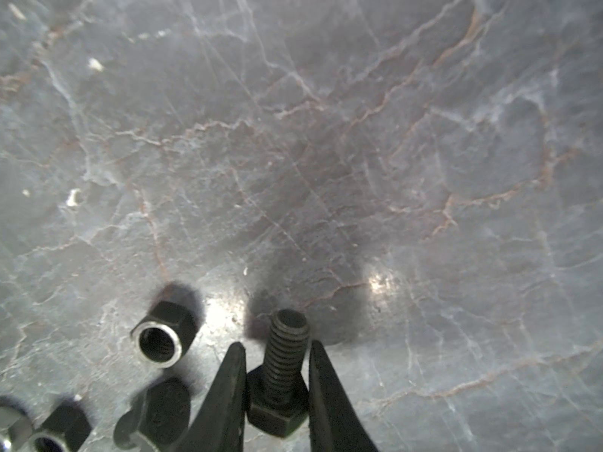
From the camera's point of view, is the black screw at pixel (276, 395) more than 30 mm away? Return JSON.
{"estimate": true}

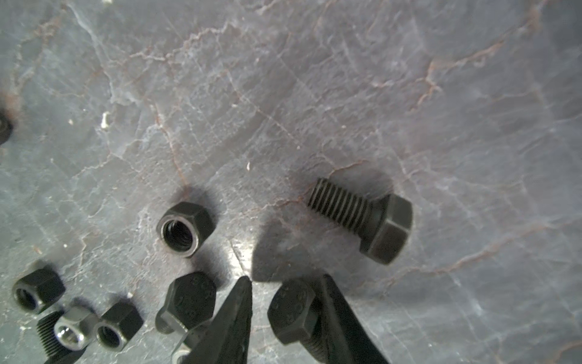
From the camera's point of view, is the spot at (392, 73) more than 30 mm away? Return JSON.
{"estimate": true}

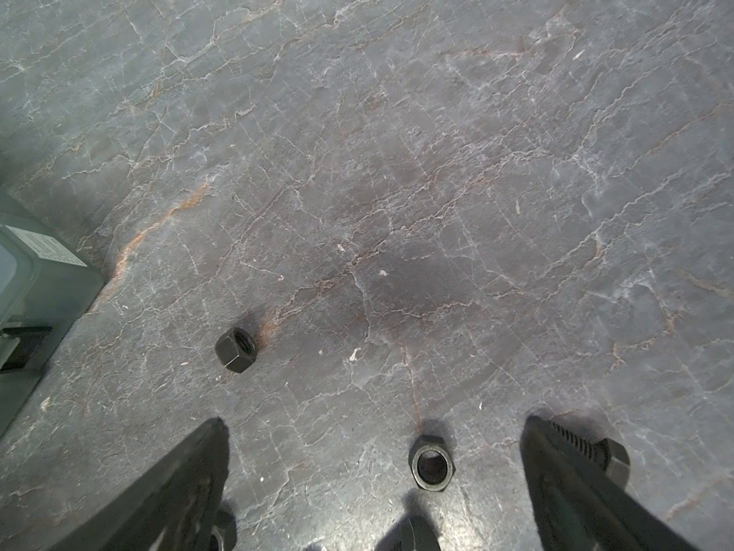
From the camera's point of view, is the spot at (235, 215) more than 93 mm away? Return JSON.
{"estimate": true}

